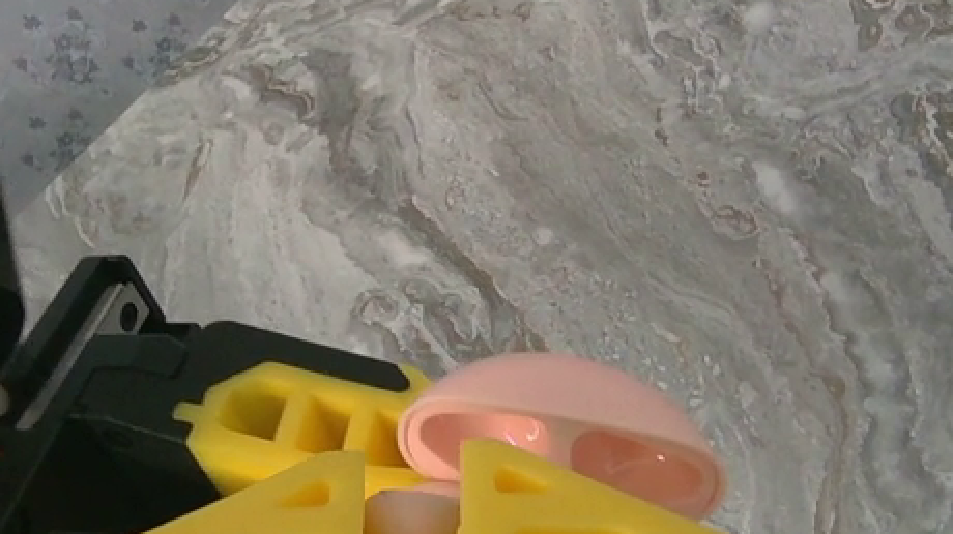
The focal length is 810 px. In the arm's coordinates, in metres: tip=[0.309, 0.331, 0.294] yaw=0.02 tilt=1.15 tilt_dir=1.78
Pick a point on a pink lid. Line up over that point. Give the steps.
Pink lid: pixel (570, 408)
Spot straight below the gripper: (409, 487)
Error right in the picture ≈ 0.015 m
Error up in the picture ≈ 0.015 m
Picture right, in the arm's axes = (cos(yaw), sin(yaw)) = (cos(0.02), sin(0.02)) = (1.000, 0.020)
Picture up, in the arm's axes = (-sin(yaw), cos(yaw)) = (-0.020, 1.000)
Move = error right × picture right + error up × picture up = 0.015 × (1.000, 0.020) + 0.015 × (-0.020, 1.000) = (0.015, 0.015) m
Target = tip + move = (0.309, 0.331) + (0.015, 0.015) = (0.324, 0.346) m
Length of the move = √(0.015² + 0.015²) = 0.021 m
Lined up before moving (within 0.02 m)? 0.021 ≥ 0.02, so no
